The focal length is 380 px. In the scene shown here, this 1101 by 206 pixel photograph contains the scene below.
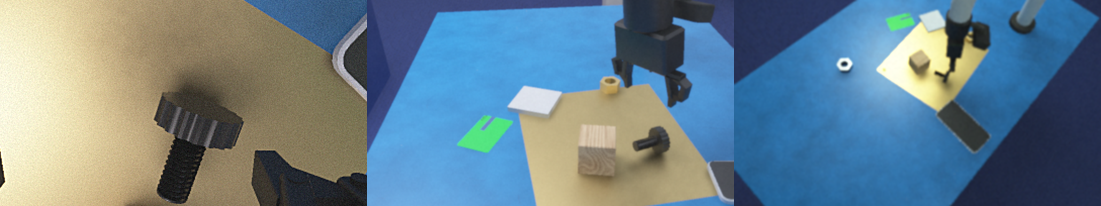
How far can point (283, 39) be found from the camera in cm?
18.4

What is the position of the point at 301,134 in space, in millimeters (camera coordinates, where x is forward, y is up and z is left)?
(198, -16, -61)

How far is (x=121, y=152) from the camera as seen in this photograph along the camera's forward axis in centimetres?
19.0

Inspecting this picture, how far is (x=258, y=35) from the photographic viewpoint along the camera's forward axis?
182mm

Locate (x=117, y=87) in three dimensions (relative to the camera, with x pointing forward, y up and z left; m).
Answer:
(0.182, 0.008, 0.032)

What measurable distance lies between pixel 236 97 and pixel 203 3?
0.048 metres

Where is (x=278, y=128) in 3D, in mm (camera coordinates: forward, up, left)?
(196, -13, -49)

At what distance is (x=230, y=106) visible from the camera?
7.48 inches

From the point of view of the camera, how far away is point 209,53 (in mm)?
182

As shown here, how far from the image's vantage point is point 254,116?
0.632 feet

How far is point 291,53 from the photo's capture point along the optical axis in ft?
0.611

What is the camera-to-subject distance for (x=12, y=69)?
174 millimetres

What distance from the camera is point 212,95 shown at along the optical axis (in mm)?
188
